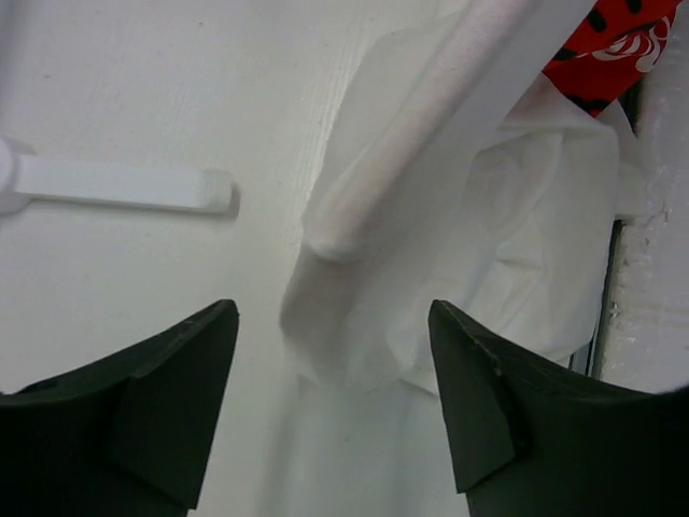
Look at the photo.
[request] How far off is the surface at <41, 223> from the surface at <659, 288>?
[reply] 465 mm
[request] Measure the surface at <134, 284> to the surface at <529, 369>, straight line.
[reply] 305 mm
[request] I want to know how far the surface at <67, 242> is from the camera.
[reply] 319 mm
